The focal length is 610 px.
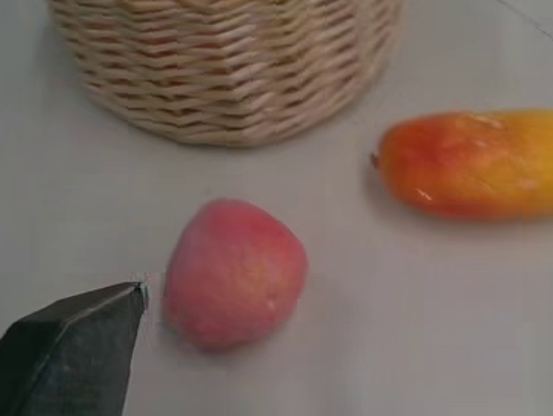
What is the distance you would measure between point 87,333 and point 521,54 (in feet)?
1.211

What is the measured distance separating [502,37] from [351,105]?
0.406 feet

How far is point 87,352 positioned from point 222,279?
0.538 feet

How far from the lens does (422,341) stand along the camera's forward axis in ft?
0.857

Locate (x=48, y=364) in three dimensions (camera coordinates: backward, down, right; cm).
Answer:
(-6.9, 1.8, -2.6)

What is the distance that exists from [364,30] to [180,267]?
16.1 centimetres

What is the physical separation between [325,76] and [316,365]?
0.148 m

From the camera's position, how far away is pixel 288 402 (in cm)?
25.3

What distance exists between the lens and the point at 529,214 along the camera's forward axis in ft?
0.919

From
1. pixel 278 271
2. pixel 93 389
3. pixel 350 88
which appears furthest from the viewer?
pixel 350 88

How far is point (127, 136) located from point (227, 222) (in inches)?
5.29

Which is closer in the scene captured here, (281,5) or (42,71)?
(281,5)

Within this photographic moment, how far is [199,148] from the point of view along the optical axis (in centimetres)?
34.7

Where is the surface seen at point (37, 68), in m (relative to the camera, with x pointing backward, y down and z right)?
(-0.413, -0.091, -0.155)

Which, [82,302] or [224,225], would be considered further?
[224,225]

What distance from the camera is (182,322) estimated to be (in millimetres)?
252

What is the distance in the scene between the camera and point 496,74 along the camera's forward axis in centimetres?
36.8

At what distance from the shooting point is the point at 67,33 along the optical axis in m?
0.320

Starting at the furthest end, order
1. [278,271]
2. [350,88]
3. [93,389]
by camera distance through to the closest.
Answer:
[350,88] → [278,271] → [93,389]

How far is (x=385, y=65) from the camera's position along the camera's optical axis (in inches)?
14.81

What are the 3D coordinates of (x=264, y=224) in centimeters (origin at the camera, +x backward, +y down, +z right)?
(-25.6, 0.7, -0.5)

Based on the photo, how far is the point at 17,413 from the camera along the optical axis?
0.062 metres

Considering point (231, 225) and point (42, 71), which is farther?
point (42, 71)
